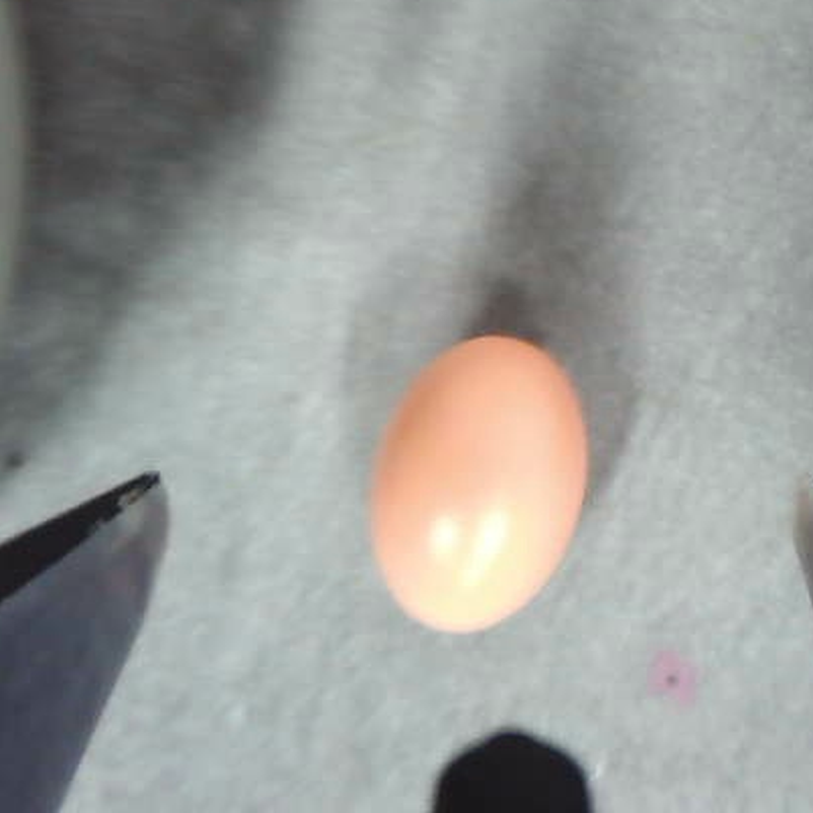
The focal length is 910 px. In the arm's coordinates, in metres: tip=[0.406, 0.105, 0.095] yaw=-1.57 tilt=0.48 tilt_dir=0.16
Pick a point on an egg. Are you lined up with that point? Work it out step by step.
Egg: pixel (481, 459)
Where the gripper would land: (514, 482)
Offset right in the picture ≈ -0.007 m
Offset up in the picture ≈ 0.005 m
Picture right, in the arm's axes = (cos(yaw), sin(yaw)) = (cos(-1.57), sin(-1.57)) = (0.001, -1.000)
Picture up, in the arm's axes = (-sin(yaw), cos(yaw)) = (1.000, 0.001)
Move = offset right · picture right + offset up · picture up = -0.007 · (0.001, -1.000) + 0.005 · (1.000, 0.001) = (0.005, 0.007) m
Goal = tip + move = (0.406, 0.105) + (0.005, 0.007) = (0.411, 0.112) m
Distance to move = √(0.005² + 0.007²) = 0.009 m
Lined up (within 0.02 m)? 0.009 < 0.02, so yes
